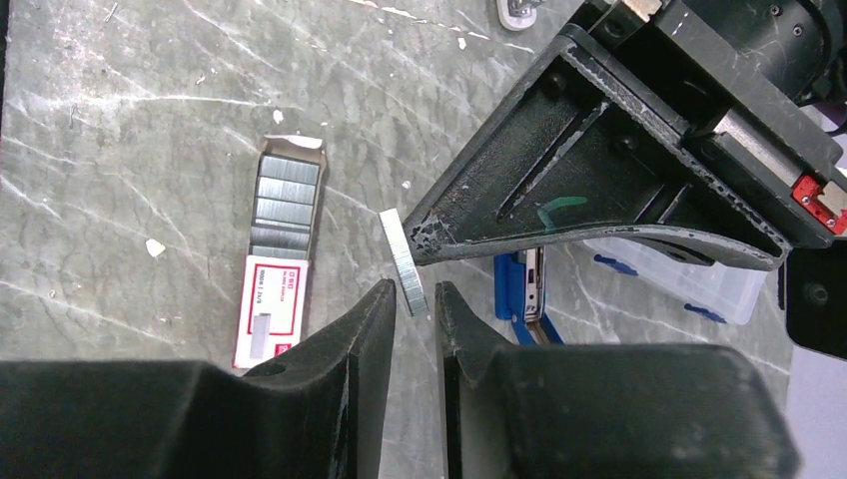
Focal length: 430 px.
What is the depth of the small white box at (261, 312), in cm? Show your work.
Real size ≈ 3.6 cm
Endpoints: (240, 310), (302, 318)
Size in pixels = √((302 − 240)² + (318 − 310)²) = 63 px
Depth = focal length × real size / size in pixels = 430 × 3.6 / 63 = 24.6 cm
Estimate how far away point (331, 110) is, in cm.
28.4
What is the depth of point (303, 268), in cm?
26.8
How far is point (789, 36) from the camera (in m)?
0.13
